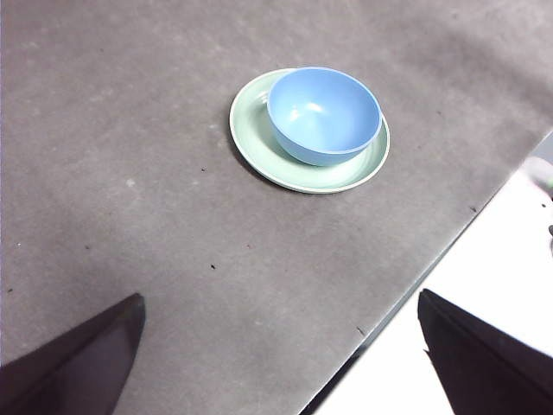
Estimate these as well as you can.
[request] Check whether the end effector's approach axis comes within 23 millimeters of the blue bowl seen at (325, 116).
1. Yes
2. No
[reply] 2.
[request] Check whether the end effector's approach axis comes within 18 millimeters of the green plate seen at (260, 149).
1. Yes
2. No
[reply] 2.
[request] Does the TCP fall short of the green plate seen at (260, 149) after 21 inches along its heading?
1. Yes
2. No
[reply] 2.
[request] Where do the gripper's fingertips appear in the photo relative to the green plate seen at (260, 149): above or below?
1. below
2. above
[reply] 1.
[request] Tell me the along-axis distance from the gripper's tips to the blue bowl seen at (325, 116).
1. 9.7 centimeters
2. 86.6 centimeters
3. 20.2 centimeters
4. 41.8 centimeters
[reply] 4.
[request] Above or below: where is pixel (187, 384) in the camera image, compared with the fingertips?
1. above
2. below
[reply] 2.
